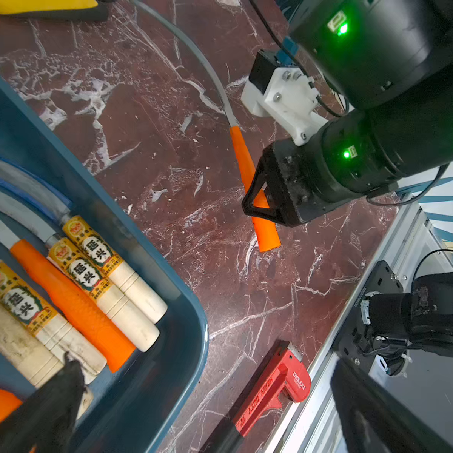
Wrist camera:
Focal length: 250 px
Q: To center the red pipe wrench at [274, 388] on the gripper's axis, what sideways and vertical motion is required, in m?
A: right: 0.081 meters, down: 0.215 meters
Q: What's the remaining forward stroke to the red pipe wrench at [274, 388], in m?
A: 0.128 meters
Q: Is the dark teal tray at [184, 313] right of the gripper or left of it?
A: left
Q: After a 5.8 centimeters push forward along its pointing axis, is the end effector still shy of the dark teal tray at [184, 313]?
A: yes
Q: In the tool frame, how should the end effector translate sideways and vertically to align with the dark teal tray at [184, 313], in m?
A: left: 0.023 meters, down: 0.096 meters
